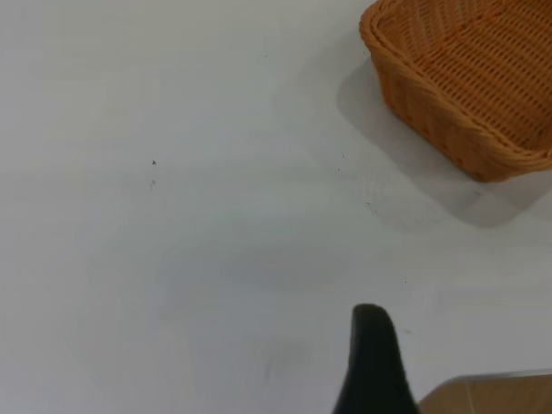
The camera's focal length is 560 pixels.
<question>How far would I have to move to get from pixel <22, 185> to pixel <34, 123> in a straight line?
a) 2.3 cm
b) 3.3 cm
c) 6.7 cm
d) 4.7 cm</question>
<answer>c)</answer>
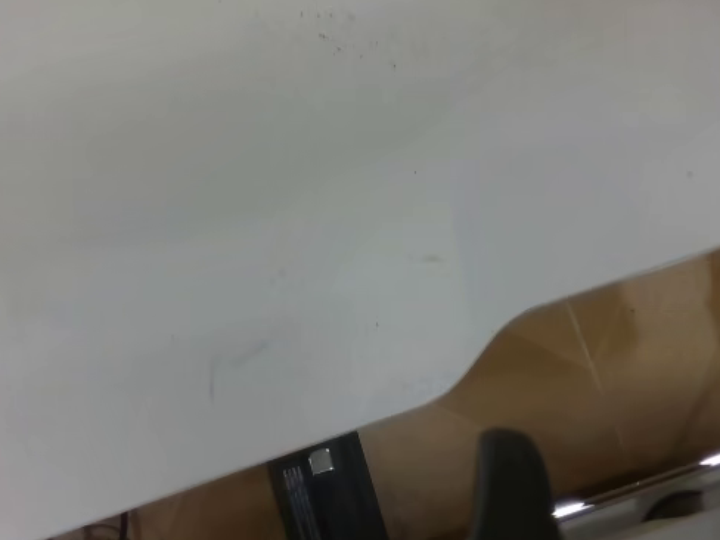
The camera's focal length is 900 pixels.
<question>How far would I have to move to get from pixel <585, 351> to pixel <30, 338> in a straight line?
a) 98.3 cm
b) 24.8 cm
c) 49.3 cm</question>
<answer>a)</answer>
